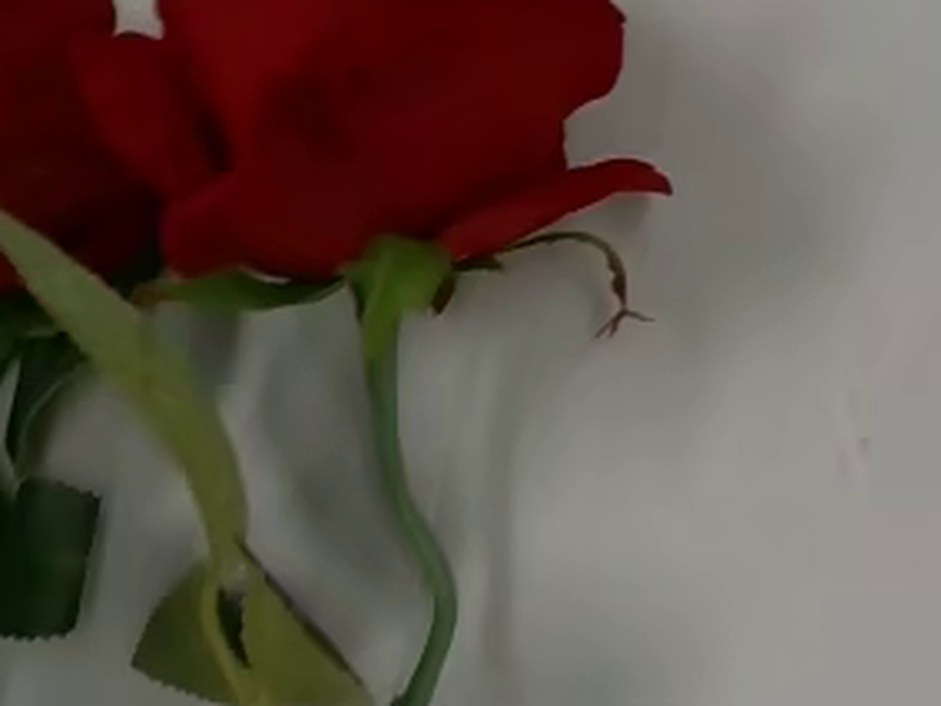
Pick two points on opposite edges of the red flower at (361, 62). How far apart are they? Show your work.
Real size ≈ 8.0 cm
Edge pixels: (92, 98), (621, 29)
Size in pixels = sqrt((621 - 92)^2 + (98 - 29)^2) = 533 px
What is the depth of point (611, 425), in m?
0.231
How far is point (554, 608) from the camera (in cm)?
23.6
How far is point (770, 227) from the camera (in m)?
0.218
